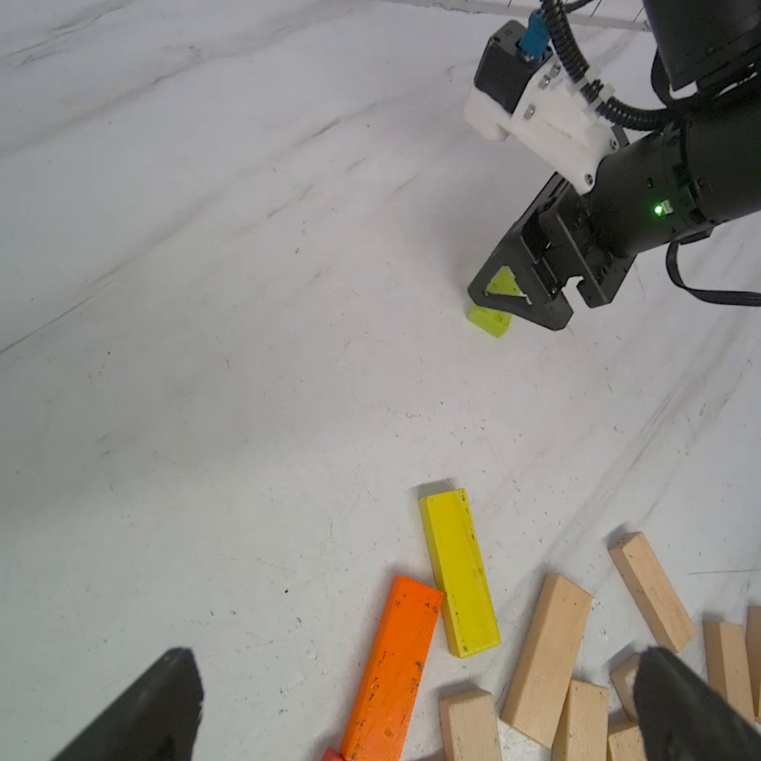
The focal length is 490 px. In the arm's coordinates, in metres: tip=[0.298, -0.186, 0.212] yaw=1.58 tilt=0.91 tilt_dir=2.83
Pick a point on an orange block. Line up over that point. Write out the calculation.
Orange block: pixel (375, 736)
Where the gripper would land: (272, 624)
Error right in the picture ≈ 0.056 m
Error up in the picture ≈ -0.051 m
Picture right, in the arm's axes = (cos(yaw), sin(yaw)) = (cos(1.58), sin(1.58)) = (-0.009, 1.000)
Picture up, in the arm's axes = (-sin(yaw), cos(yaw)) = (-1.000, -0.009)
Move = error right · picture right + error up · picture up = 0.056 · (-0.009, 1.000) + (-0.051) · (-1.000, -0.009) = (0.050, 0.056) m
New position = tip + move = (0.298, -0.186) + (0.050, 0.056) = (0.348, -0.130) m
Length of the move = √(0.050² + 0.056²) = 0.075 m
Lined up before the move (within 0.02 m)? 0.075 ≥ 0.02, so no
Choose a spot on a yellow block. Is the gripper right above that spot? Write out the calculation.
Yellow block: pixel (457, 562)
Where the gripper would land: (272, 624)
Error right in the picture ≈ 0.105 m
Error up in the picture ≈ 0.031 m
Picture right, in the arm's axes = (cos(yaw), sin(yaw)) = (cos(1.58), sin(1.58)) = (-0.009, 1.000)
Picture up, in the arm's axes = (-sin(yaw), cos(yaw)) = (-1.000, -0.009)
Move = error right · picture right + error up · picture up = 0.105 · (-0.009, 1.000) + 0.031 · (-1.000, -0.009) = (-0.032, 0.105) m
New position = tip + move = (0.298, -0.186) + (-0.032, 0.105) = (0.266, -0.081) m
Length of the move = √((-0.032)² + 0.105²) = 0.110 m
Lined up (within 0.02 m)? 0.110 ≥ 0.02, so no
